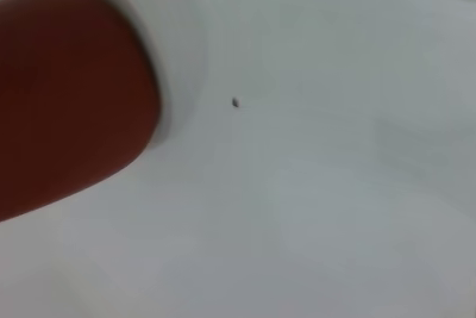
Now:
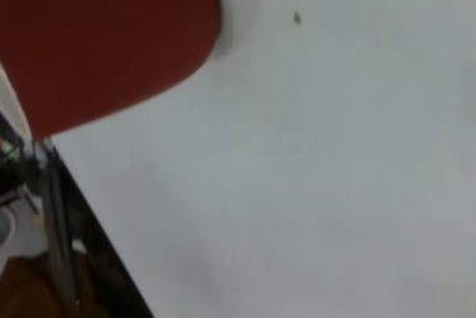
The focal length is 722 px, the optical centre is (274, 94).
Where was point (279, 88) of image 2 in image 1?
[214, 169]
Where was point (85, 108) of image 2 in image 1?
[38, 192]
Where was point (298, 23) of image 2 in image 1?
[236, 107]
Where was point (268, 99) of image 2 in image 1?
[203, 181]
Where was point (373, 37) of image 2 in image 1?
[303, 113]
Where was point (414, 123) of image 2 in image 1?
[340, 184]
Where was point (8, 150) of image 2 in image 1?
out of view
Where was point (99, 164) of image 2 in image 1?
[2, 278]
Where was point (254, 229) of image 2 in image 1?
[180, 316]
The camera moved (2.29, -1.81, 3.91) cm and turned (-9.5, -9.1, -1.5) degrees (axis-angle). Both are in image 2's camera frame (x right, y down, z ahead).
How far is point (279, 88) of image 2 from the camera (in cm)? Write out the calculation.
In image 1: (214, 169)
Lens distortion: small
Corrected for the turn = (214, 169) rotated by (9.5, 9.1, 1.5) degrees = (329, 49)
Parallax in x = 329 - 279 = 50 px
Pixels from centre = 329 - 274 = 55 px
Depth = (focal length * move right - pixels from centre * move ahead) / parallax = (722 * 2.29 - 55 * 3.91) / 50 = (1653.38 - 215.05) / 50 = 1438.33 / 50 = 28.8 cm
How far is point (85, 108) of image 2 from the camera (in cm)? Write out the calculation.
In image 1: (38, 192)
Lens distortion: small
Corrected for the turn = (38, 192) rotated by (9.5, 9.1, 1.5) degrees = (160, 66)
Parallax in x = 160 - 85 = 75 px
Pixels from centre = 160 - 274 = -114 px
Depth = (focal length * move right - pixels from centre * move ahead) / parallax = (722 * 2.29 - (-114) * 3.91) / 75 = (1653.38 - (-445.74)) / 75 = 2099.12 / 75 = 28.0 cm
